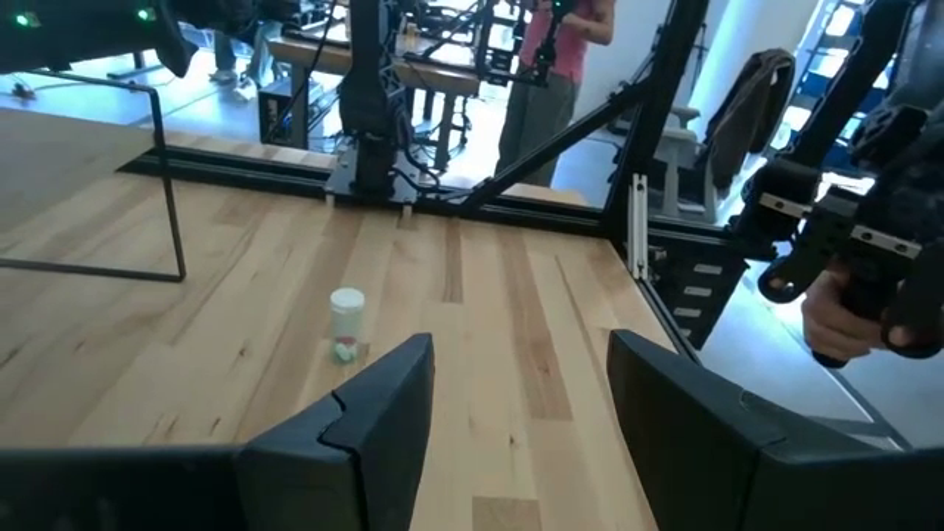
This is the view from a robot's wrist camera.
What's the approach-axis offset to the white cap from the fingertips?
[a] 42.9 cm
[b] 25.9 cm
[b] 25.9 cm
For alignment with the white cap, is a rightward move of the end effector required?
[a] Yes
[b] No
[b] No
